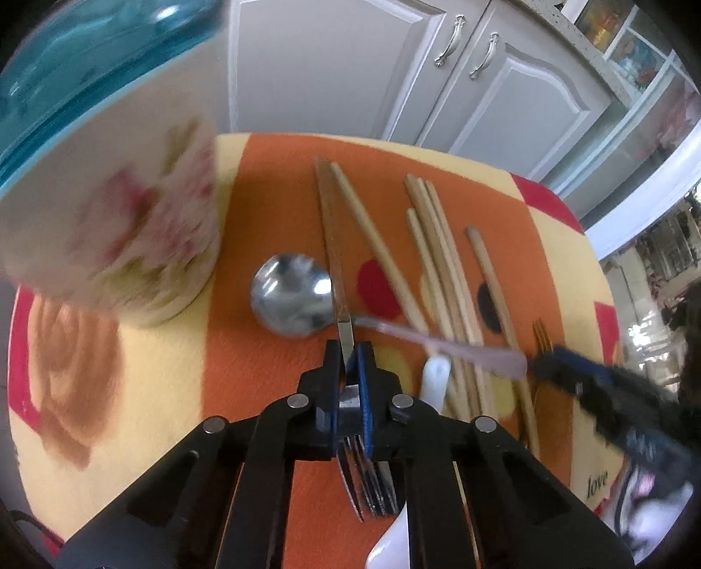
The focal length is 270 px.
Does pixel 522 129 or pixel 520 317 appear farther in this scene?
pixel 522 129

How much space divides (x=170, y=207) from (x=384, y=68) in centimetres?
42.3

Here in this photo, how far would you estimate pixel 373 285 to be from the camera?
0.148 metres

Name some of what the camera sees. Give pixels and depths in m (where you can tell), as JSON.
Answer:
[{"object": "steel spoon", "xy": [291, 298], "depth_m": 0.117}, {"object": "wooden-handled fork", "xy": [332, 244], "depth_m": 0.152}, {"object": "white ceramic spoon", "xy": [435, 381], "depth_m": 0.120}, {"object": "floral cup", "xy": [109, 228]}]

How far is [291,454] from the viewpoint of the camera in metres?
0.063

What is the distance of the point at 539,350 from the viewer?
0.517 feet

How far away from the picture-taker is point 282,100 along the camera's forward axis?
35.7 cm

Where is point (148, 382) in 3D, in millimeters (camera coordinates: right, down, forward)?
(-98, 47, 100)

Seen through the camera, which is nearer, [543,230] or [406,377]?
[406,377]

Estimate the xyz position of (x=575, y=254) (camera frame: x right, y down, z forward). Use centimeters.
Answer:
(25.5, -3.6, 22.0)

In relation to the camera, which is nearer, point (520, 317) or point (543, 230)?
point (520, 317)

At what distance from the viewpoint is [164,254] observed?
76mm

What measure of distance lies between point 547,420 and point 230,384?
20.7cm

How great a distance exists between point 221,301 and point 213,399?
49 millimetres

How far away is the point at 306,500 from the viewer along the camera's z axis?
3.78 inches

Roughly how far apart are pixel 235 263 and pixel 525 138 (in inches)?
25.98

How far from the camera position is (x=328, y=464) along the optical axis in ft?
0.348

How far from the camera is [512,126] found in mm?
426
